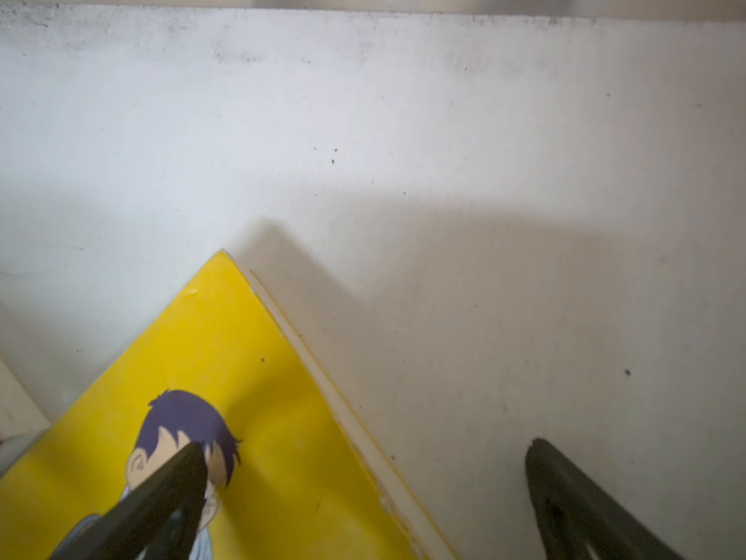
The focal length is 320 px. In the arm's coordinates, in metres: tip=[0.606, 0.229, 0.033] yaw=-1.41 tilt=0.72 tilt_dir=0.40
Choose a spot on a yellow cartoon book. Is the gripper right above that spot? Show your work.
Yellow cartoon book: at (221, 382)
Where the gripper would land: (371, 449)
Error right in the image ≈ -0.047 m
Error up in the image ≈ 0.020 m
Image right, in the arm's axes = (cos(yaw), sin(yaw)) = (cos(-1.41), sin(-1.41)) = (0.160, -0.987)
Image up, in the arm's axes = (-sin(yaw), cos(yaw)) = (0.987, 0.160)
Move = error right × image right + error up × image up = -0.047 × (0.160, -0.987) + 0.020 × (0.987, 0.160) = (0.012, 0.050) m
Target = tip + move = (0.606, 0.229) + (0.012, 0.050) = (0.618, 0.279) m
Length of the move = √(0.012² + 0.050²) = 0.051 m
Lined up (within 0.02 m)? 0.051 ≥ 0.02, so no
